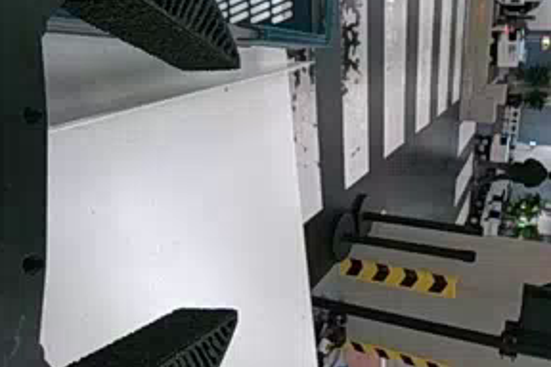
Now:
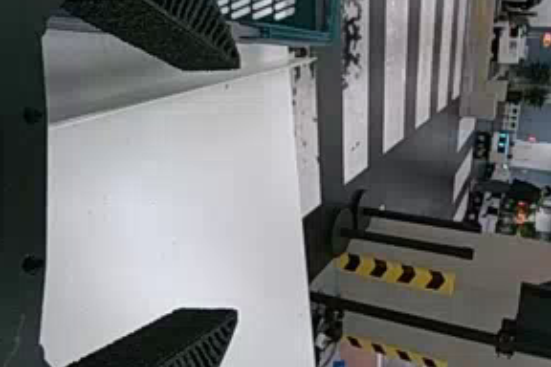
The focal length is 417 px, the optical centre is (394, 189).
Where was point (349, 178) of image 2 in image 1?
[350, 183]
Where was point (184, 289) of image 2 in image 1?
[184, 290]
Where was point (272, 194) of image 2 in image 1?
[272, 196]
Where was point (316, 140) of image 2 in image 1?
[317, 146]
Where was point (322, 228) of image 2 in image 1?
[323, 233]
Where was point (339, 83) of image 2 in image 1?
[339, 88]
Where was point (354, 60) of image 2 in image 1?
[354, 65]
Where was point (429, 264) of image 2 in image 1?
[431, 268]
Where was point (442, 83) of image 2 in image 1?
[442, 87]
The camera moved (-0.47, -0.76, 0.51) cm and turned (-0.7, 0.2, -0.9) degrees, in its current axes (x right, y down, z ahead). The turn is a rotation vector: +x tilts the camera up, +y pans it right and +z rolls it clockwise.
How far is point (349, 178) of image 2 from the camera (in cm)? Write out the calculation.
Match in image 1: (350, 183)
Lens distortion: small
With the camera's turn undone = (350, 183) rotated by (0.7, -0.2, 0.9) degrees = (349, 177)
Parallax in y = 177 - 178 = -1 px, too small to triangulate
Depth by eye ≈ 282.8 cm
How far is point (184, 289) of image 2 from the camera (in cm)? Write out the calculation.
Match in image 1: (184, 290)
Lens distortion: small
With the camera's turn undone = (184, 290) rotated by (0.7, -0.2, 0.9) degrees = (181, 281)
Parallax in y = 281 - 289 = -8 px, too small to triangulate
Depth by eye ≈ 48.6 cm
